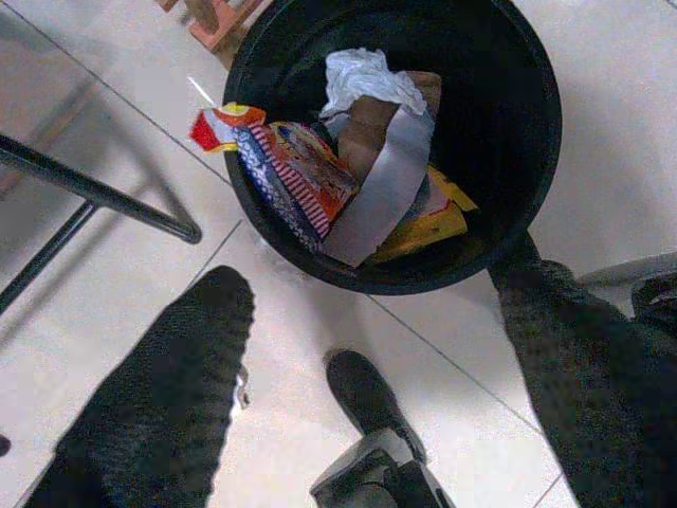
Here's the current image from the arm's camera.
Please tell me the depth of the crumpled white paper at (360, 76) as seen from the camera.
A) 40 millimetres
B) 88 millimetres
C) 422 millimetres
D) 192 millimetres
C)
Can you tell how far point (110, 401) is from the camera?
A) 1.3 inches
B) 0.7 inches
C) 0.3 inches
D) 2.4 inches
D)
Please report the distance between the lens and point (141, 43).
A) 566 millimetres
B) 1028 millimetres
A)
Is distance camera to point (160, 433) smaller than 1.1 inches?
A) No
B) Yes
A)
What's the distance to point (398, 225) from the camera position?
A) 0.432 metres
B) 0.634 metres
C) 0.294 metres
A)
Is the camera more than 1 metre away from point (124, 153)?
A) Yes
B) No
B)
